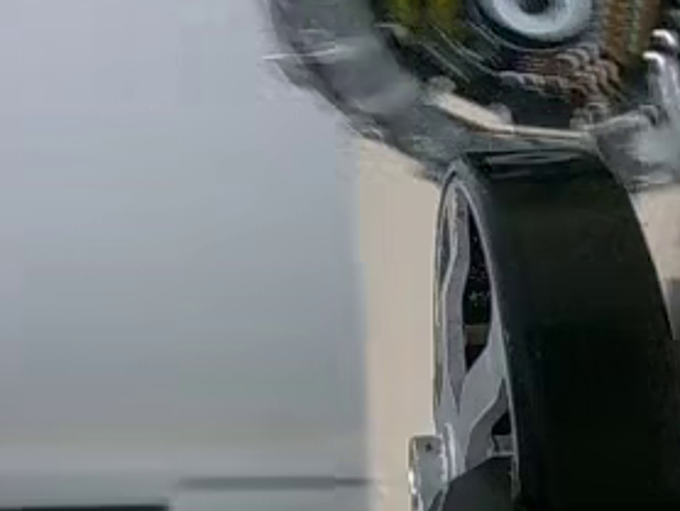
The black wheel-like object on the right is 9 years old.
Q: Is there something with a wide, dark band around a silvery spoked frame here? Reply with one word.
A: Yes
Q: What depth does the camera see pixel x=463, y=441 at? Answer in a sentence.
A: The distance between the lens and pixel x=463, y=441 is 11.8 centimeters.
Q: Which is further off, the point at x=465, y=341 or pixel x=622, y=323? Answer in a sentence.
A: Of the point at x=465, y=341 and pixel x=622, y=323, the more remote from the camera is the point at x=465, y=341.
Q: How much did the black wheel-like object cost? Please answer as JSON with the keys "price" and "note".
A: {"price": null, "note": "The price can't be told from the photo."}
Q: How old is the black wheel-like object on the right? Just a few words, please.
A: 9 years old
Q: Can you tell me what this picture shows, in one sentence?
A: A blurry close-up shows a black-rimmed, wheel-like object with silvery spokes on the right, a shiny round mechanical-looking part above it, and a plain pale grey area on the left.
